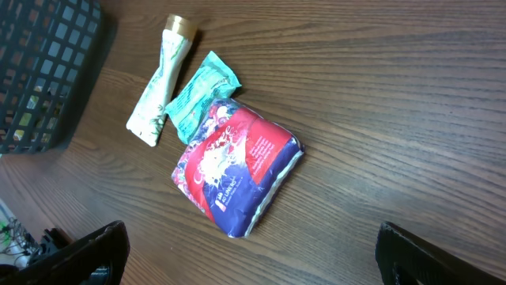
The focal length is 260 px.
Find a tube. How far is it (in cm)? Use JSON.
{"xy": [146, 121], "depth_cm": 42.6}
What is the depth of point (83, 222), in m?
0.511
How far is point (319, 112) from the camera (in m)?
0.310
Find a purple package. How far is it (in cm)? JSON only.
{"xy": [243, 153], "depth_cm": 28.4}
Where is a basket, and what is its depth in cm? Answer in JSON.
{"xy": [50, 28], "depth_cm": 45.3}
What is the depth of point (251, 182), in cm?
27.8
